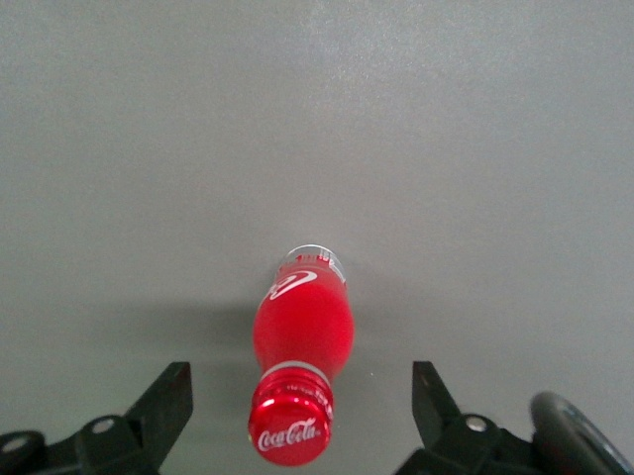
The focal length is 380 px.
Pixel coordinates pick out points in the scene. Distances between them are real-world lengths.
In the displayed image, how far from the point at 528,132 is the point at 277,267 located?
0.21 metres

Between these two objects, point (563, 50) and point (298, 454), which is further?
point (563, 50)

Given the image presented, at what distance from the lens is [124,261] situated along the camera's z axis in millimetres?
296

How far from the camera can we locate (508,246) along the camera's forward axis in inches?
11.65

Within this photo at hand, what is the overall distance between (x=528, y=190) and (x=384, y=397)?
200 mm

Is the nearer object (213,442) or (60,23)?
(60,23)

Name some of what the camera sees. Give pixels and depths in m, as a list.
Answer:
- bottle (302, 332): 0.150 m

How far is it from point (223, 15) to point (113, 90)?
9.6cm

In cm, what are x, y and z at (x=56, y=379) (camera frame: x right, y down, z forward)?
(-21.7, 11.6, 31.0)

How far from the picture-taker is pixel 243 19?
0.27 metres

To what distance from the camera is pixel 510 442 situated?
95 millimetres

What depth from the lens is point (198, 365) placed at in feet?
1.02

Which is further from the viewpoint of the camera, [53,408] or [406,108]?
[53,408]

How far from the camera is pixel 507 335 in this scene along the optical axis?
308mm

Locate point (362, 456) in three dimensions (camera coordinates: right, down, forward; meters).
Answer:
(0.035, 0.187, 0.324)

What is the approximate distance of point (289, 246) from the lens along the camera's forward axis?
0.29 meters

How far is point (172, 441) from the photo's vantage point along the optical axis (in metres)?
0.13

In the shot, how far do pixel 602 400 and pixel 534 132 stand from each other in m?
0.23
